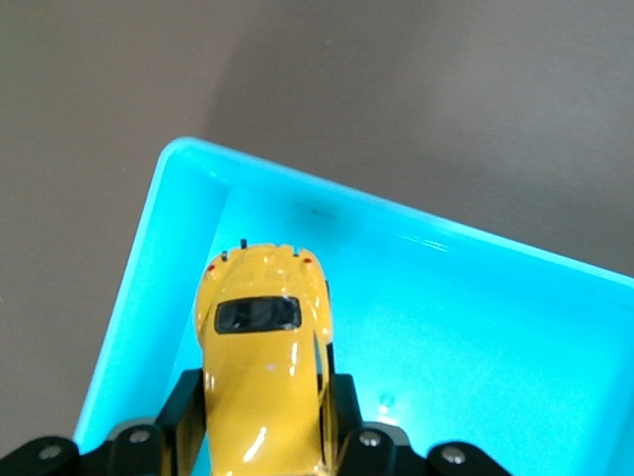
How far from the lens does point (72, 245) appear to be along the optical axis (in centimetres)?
33.6

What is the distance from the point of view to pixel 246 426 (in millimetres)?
138

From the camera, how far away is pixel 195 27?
0.329m

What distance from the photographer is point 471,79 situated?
0.316 metres

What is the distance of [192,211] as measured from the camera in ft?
0.905

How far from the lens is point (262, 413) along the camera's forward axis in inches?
5.43

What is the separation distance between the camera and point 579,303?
0.312m

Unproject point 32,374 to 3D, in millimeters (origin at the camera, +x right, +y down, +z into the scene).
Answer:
(-210, 100, 339)

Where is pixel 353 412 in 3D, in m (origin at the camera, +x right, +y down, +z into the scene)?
(0.010, 0.048, 0.132)

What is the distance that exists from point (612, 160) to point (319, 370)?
26.9 cm

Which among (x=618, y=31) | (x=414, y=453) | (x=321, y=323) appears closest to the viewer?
(x=414, y=453)

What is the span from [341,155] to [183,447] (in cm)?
23.1

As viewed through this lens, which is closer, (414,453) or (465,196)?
(414,453)

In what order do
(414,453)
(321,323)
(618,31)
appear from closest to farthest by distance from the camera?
(414,453), (321,323), (618,31)

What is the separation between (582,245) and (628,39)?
137mm

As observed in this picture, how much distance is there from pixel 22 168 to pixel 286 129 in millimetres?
199

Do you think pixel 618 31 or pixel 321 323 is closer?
pixel 321 323

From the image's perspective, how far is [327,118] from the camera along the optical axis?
32.3cm

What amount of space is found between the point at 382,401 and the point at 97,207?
0.796 feet

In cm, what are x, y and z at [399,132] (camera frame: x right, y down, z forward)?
(5.6, -7.2, 32.0)

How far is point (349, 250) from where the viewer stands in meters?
0.322

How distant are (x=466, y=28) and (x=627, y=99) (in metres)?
0.114

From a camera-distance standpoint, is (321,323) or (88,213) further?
(88,213)
